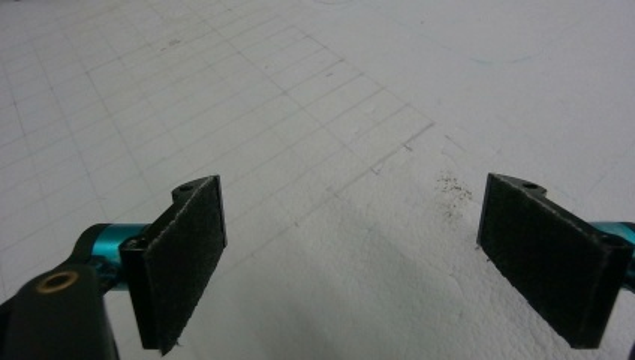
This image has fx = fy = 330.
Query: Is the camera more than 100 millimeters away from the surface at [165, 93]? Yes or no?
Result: yes
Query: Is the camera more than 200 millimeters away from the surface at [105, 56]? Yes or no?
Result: yes
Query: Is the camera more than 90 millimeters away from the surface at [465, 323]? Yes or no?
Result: yes
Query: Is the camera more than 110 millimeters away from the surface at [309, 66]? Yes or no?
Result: yes
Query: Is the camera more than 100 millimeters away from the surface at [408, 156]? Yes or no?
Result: yes
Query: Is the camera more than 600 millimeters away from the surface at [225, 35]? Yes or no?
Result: no
